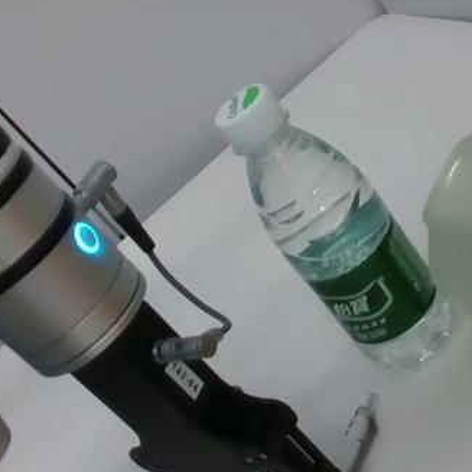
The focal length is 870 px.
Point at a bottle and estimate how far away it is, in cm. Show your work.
Location: (324, 214)
Edge pixels: (235, 93), (428, 358)
Size in the image = sqrt((428 - 235)^2 + (358 - 93)^2) = 328 px
Physical size ≈ 17.9 cm
Depth = focal length * physical size / size in the image = 870 * 17.9 / 328 = 47.5 cm
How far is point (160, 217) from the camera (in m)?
0.84
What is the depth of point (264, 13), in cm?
86.1
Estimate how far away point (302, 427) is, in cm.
51.0
